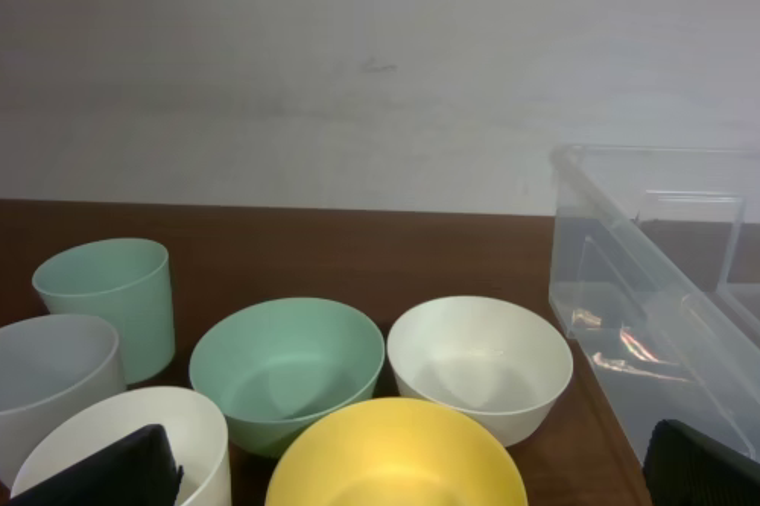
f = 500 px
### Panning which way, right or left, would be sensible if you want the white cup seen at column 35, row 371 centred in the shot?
left

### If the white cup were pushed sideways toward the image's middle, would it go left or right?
right

